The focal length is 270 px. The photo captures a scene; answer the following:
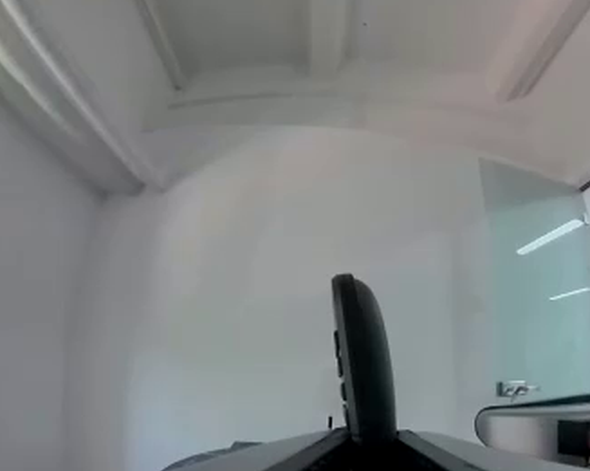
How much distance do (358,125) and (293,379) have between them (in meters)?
1.662

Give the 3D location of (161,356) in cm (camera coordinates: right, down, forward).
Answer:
(-69.4, 56.5, 127.3)

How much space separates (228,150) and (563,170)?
2.396 m

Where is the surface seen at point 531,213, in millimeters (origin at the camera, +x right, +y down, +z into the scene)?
(1357, -198, 1237)

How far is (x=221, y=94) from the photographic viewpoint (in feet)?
7.085

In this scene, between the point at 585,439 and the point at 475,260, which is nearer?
the point at 585,439

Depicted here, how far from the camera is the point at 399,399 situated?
102.0 cm

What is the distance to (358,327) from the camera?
3.60 inches

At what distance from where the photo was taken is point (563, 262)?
1.085m

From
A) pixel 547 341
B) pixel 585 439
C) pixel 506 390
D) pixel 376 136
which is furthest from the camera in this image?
pixel 376 136

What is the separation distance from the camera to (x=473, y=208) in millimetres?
1348

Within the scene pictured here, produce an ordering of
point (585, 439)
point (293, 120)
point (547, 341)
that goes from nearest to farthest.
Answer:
point (585, 439) → point (547, 341) → point (293, 120)

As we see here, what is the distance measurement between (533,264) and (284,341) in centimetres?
139.8

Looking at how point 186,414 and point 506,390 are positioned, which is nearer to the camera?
point 506,390

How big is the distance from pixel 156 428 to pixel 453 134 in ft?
8.664

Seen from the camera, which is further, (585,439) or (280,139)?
(280,139)

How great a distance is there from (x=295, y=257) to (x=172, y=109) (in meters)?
1.694

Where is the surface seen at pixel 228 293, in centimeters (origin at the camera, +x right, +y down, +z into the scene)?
(-33.4, 27.4, 135.0)

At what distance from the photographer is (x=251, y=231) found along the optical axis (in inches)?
57.69

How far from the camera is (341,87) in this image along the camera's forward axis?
2050 mm

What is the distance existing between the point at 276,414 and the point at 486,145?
7.496ft

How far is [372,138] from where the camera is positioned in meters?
1.630

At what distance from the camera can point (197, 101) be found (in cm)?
216.3
